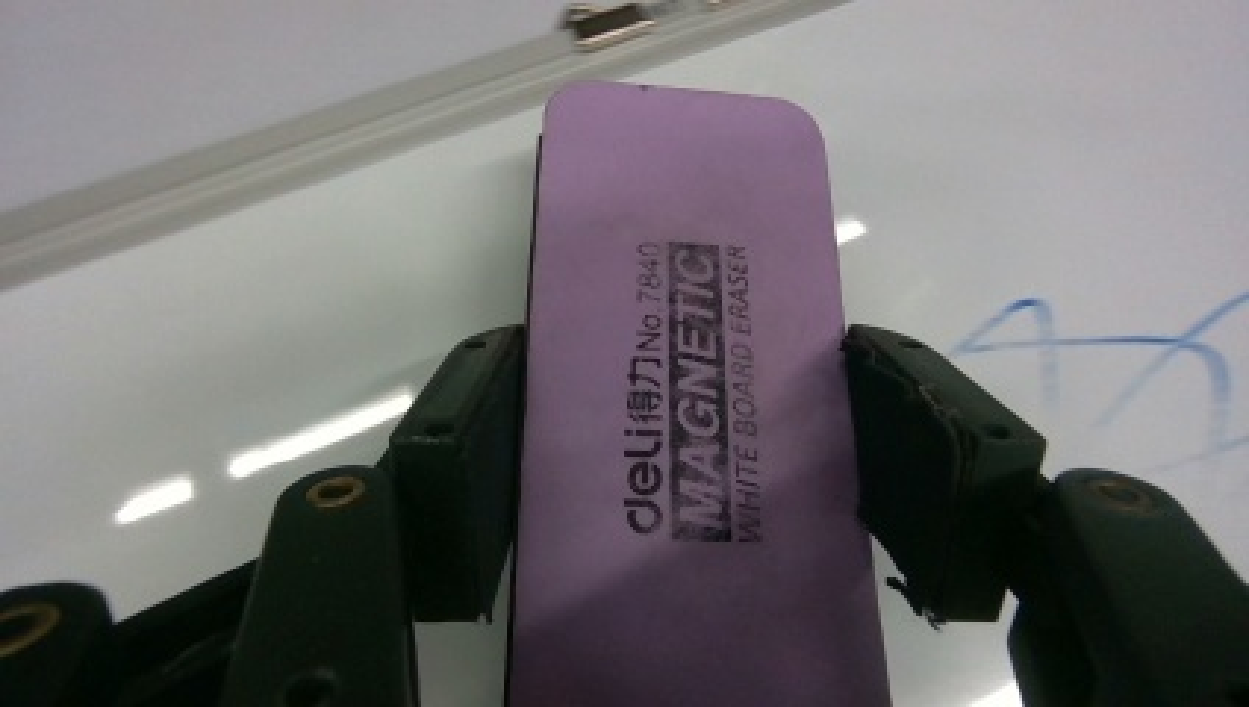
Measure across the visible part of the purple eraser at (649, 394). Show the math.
True size ≈ 4.4 cm
Endpoints: (528, 394), (846, 394)
Size in pixels = 846 - 528 = 318 px
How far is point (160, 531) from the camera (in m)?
0.115
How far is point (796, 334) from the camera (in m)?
0.092
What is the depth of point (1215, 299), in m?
0.139
